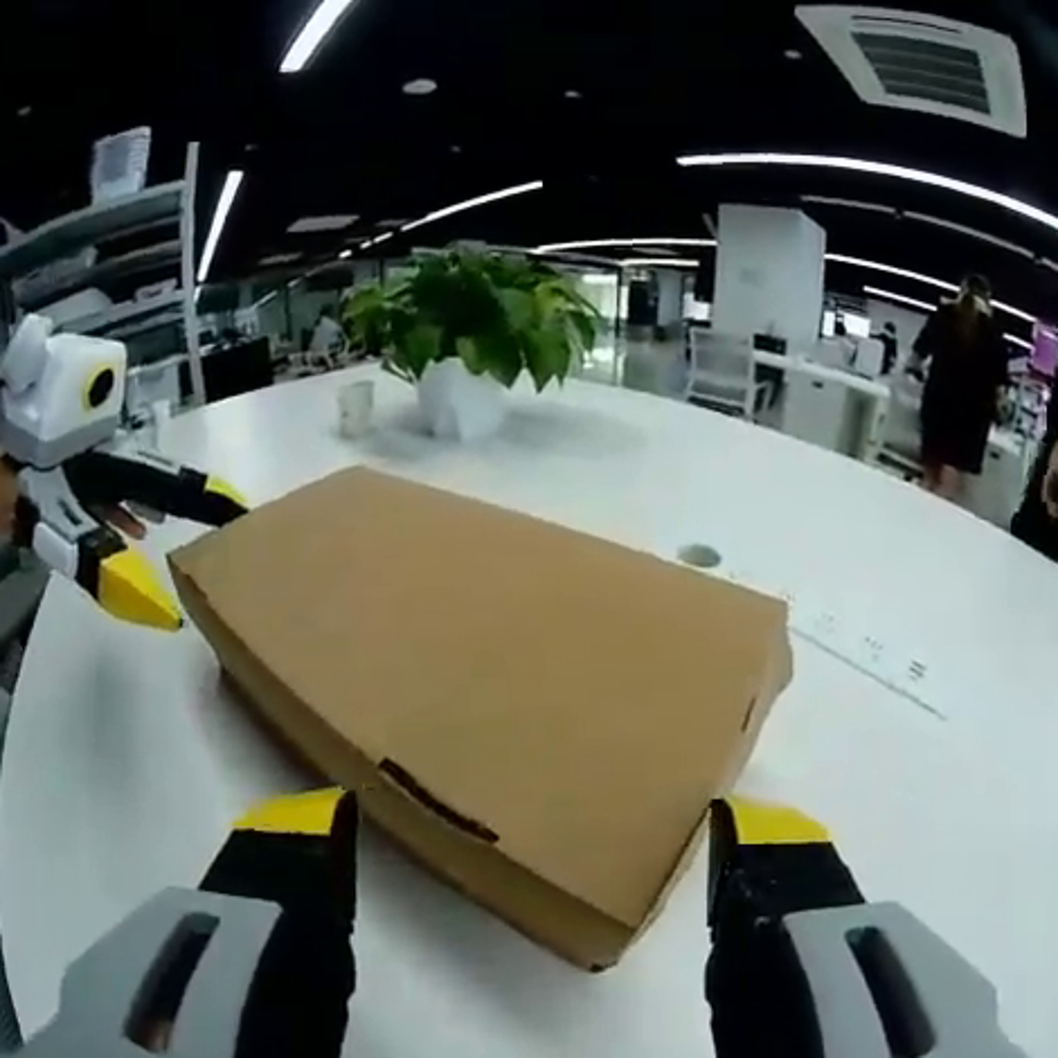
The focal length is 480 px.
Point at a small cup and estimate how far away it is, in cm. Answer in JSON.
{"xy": [359, 397], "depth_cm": 72.9}
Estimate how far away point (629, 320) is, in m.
5.281
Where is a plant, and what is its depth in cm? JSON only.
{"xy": [503, 314], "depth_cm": 56.1}
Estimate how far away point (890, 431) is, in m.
2.138
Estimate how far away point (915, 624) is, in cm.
31.1
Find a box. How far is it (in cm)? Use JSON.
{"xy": [534, 694], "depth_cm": 13.7}
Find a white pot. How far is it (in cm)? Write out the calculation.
Position in the image: (464, 404)
Opposite edges: (419, 399), (505, 399)
Span in pixels = 505 - 419 = 86 px
Physical span ≈ 13.1 cm
Distance from the camera = focal length × physical span / span in pixels = 480 × 13.1 / 86 = 73.1 cm
